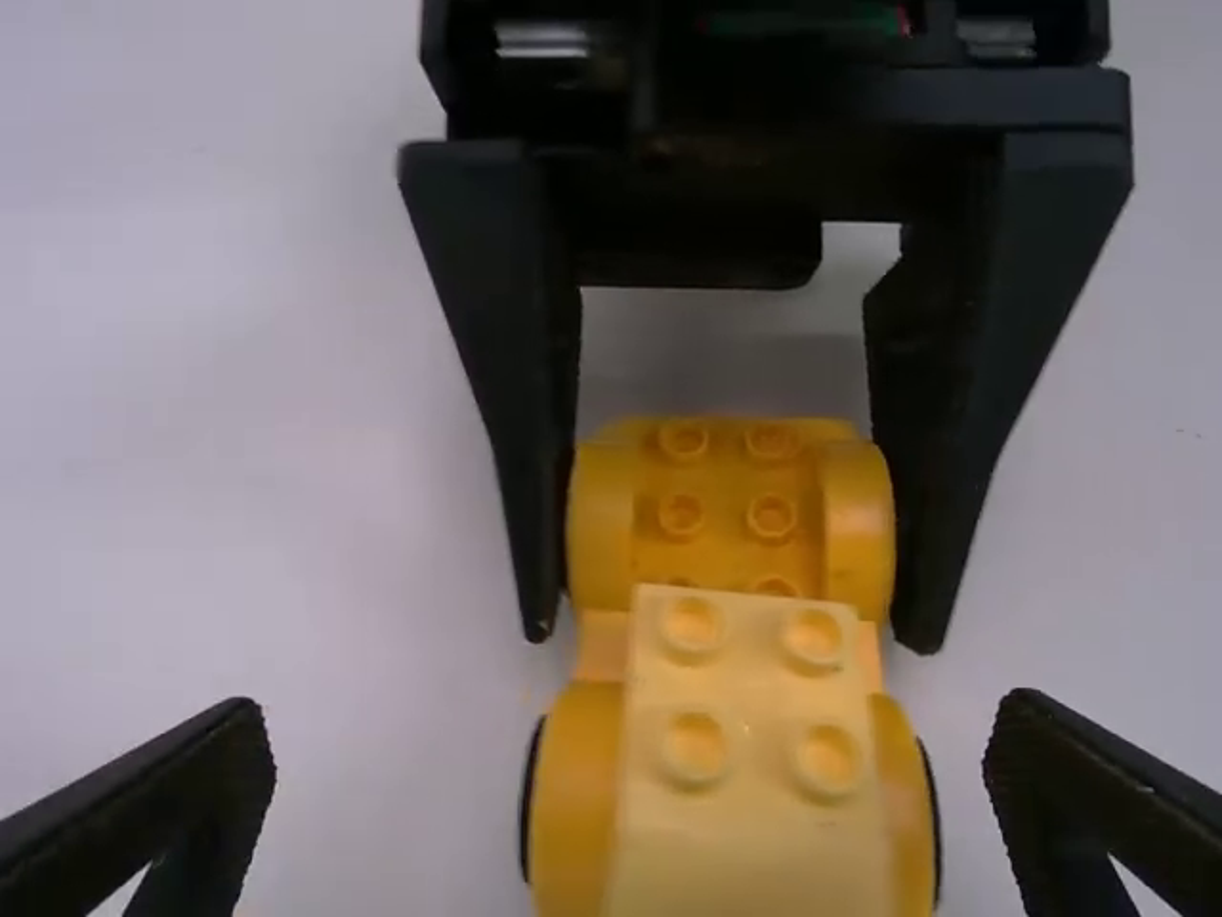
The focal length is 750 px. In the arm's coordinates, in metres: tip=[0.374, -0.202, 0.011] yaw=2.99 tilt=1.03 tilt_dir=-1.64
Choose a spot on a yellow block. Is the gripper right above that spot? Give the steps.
Yellow block: pixel (753, 843)
Where the gripper would land: (634, 742)
Error right in the image ≈ 0.015 m
Error up in the image ≈ -0.012 m
Image right, in the arm's axes = (cos(yaw), sin(yaw)) = (cos(2.99), sin(2.99)) = (-0.989, 0.151)
Image up, in the arm's axes = (-sin(yaw), cos(yaw)) = (-0.151, -0.989)
Move = error right * image right + error up * image up = 0.015 * (-0.989, 0.151) + (-0.012) * (-0.151, -0.989) = (-0.013, 0.014) m
Goal = tip + move = (0.374, -0.202) + (-0.013, 0.014) = (0.361, -0.188) m
Length of the move = sqrt((-0.013)^2 + 0.014^2) = 0.019 m
Lined up (within 0.02 m)? 0.019 < 0.02, so yes
